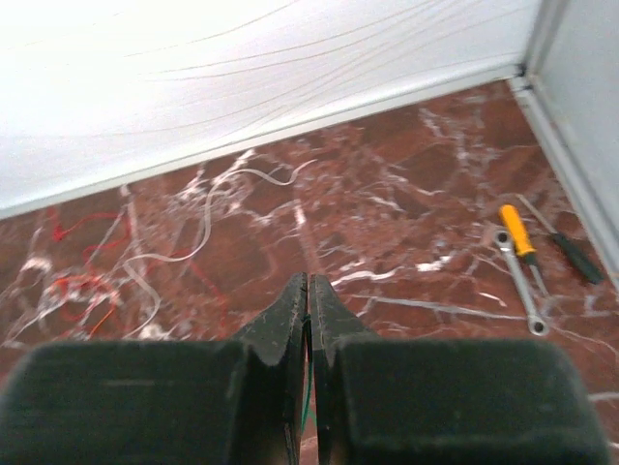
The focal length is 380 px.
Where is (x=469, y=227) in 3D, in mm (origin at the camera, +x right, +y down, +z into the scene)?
(216, -12, 519)

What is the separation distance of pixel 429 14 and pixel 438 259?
1.108 feet

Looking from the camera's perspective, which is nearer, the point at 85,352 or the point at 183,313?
the point at 85,352

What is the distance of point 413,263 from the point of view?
51.8 cm

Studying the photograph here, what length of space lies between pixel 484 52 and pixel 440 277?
36.8 cm

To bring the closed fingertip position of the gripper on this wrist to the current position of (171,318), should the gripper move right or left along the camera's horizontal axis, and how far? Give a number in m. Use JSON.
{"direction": "left", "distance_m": 0.207}

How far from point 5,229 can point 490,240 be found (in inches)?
34.19

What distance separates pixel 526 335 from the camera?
1.474ft

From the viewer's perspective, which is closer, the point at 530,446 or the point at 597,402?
the point at 530,446

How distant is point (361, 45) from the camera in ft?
1.794

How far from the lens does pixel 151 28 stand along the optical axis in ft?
1.565

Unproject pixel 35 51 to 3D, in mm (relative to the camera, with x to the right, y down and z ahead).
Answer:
(-356, -236, 483)

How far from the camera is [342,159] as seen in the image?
61.2 cm

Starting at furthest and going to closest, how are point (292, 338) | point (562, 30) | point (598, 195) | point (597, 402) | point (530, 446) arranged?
1. point (562, 30)
2. point (598, 195)
3. point (597, 402)
4. point (292, 338)
5. point (530, 446)

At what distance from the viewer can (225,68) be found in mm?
547

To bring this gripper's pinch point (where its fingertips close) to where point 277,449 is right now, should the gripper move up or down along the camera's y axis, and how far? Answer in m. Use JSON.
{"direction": "down", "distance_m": 0.017}

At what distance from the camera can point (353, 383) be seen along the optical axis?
3.4 cm

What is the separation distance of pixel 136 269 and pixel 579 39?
728mm

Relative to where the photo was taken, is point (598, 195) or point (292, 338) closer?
point (292, 338)

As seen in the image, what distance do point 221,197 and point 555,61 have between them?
21.78 inches

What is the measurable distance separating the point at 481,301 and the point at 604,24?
1.196 feet

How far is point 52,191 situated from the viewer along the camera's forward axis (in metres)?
0.732

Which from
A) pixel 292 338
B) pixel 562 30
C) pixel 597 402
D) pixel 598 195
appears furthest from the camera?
pixel 562 30

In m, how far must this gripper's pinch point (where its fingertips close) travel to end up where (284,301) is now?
0.039

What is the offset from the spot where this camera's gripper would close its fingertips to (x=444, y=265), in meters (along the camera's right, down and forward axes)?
(0.183, 0.023, 0.358)

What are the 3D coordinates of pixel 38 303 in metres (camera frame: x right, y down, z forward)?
(-0.468, 0.116, 0.642)

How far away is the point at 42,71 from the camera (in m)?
0.508
